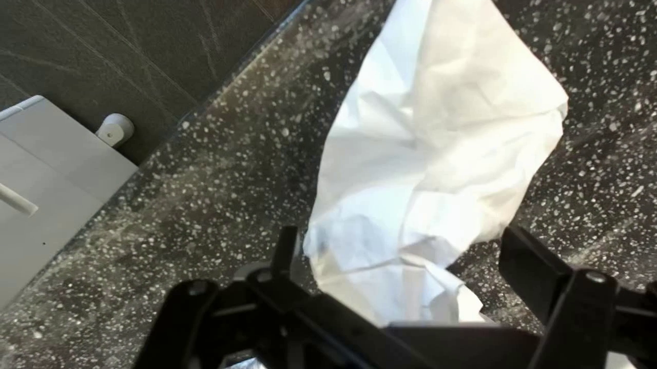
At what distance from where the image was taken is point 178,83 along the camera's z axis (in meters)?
1.006

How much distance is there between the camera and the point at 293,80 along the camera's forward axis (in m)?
0.158

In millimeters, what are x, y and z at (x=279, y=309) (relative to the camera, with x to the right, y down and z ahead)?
(-13, 31, 96)

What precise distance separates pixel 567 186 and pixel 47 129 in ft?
3.584

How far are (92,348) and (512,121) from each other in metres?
0.276

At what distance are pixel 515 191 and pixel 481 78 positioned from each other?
50 millimetres

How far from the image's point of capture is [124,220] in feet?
0.629

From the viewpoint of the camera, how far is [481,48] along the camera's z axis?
138mm

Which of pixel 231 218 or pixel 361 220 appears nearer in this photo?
pixel 361 220

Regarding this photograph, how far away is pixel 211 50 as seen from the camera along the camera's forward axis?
3.174ft

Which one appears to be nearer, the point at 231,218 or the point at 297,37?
the point at 297,37

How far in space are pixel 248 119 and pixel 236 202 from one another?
4.5 centimetres

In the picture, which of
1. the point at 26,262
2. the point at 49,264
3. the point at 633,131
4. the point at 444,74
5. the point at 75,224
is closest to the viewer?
the point at 444,74

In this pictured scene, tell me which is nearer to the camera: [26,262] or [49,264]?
[49,264]

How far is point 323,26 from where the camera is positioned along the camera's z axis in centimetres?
14.8

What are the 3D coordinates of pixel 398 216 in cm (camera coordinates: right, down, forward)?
(2.7, 1.2, 14.8)

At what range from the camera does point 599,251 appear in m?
0.211

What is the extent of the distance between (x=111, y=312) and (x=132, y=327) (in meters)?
0.016

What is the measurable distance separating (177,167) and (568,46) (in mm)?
178

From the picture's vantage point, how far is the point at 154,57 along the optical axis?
3.178ft

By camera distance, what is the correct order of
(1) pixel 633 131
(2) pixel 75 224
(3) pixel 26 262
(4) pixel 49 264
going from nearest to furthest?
1. (1) pixel 633 131
2. (4) pixel 49 264
3. (3) pixel 26 262
4. (2) pixel 75 224

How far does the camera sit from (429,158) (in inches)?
5.87

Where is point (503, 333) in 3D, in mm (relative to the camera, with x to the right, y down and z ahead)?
(43, 37, 94)
